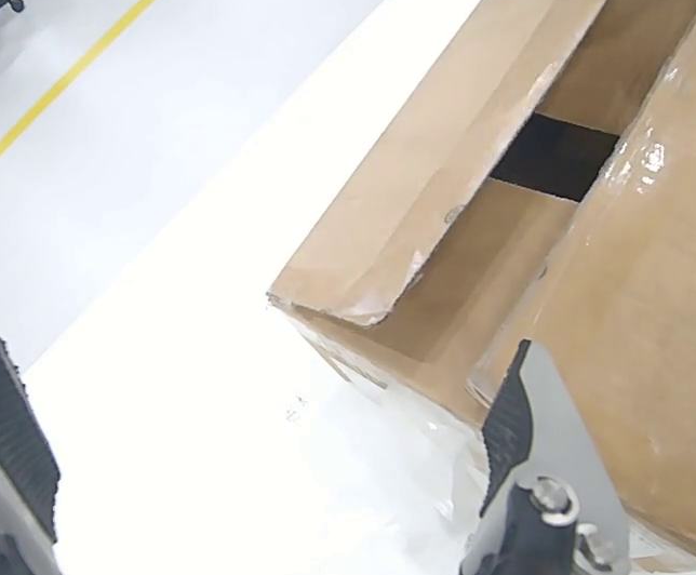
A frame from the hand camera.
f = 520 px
1. Pixel (332, 30) is how far from the camera? Measure in centimeters. Roughly is fine.
167
2. Pixel (632, 315) is how far from pixel (298, 28)? Measure in centimeters. Roughly is fine.
173
3. Would you say pixel (632, 315) is behind pixel (298, 28), depth-wise, from the camera's view? Answer yes or no.
No
4. Pick the nearer of pixel (159, 119) and pixel (358, 143).
pixel (358, 143)
5. Find the distance between pixel (240, 411) and the camera. Measure in centimeters. Roughly is fine.
45
6. I need to know: is pixel (275, 41) over 380 centimeters from the camera? Answer yes or no.
No
